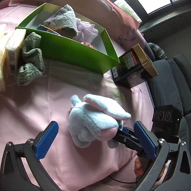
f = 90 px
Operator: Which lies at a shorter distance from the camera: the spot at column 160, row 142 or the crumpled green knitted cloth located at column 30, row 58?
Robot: The spot at column 160, row 142.
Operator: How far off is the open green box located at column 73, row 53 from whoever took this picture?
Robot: 18.1 centimetres.
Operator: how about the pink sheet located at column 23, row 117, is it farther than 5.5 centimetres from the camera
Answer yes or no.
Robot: Yes.
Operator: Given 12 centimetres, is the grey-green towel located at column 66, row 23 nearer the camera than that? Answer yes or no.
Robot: No.
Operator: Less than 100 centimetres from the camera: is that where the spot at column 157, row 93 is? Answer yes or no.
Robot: Yes.
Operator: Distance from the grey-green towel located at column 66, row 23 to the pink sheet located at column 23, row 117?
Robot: 21.5 centimetres.
